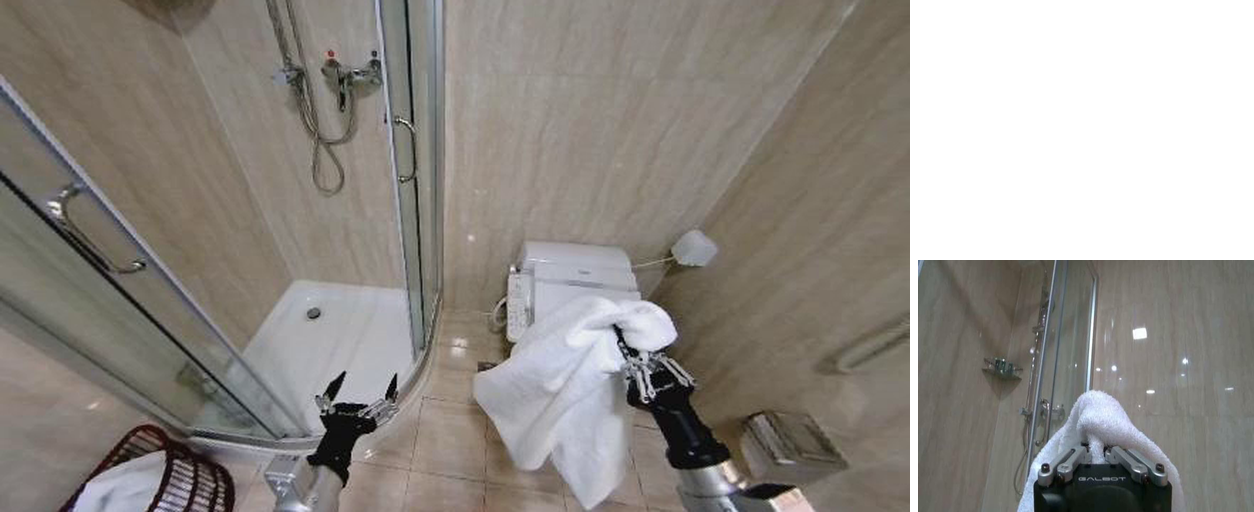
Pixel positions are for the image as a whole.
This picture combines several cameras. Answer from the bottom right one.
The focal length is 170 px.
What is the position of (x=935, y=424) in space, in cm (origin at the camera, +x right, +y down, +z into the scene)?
(-99.2, 17.5, 111.8)

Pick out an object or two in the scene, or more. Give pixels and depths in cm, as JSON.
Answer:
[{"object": "towel", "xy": [1101, 415], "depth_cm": 18.5}]

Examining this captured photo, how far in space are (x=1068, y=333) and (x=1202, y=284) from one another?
844 mm

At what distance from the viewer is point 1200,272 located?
41.28 inches

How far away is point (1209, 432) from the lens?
0.872 meters

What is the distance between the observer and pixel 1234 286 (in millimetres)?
958

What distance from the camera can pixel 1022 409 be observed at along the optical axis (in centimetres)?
127.7

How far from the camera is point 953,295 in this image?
122.5cm

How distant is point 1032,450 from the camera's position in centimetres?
74.9

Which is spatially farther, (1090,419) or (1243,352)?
(1243,352)

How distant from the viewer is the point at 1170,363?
1.014 meters

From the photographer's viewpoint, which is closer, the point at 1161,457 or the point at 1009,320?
the point at 1161,457

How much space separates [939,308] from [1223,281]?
1793 millimetres

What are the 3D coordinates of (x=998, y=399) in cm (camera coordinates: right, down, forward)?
(-78.9, 6.7, 153.2)

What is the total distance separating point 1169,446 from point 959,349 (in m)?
1.494

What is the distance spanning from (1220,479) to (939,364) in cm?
171.9

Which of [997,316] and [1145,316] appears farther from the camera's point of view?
[997,316]

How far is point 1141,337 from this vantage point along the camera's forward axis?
1118 millimetres
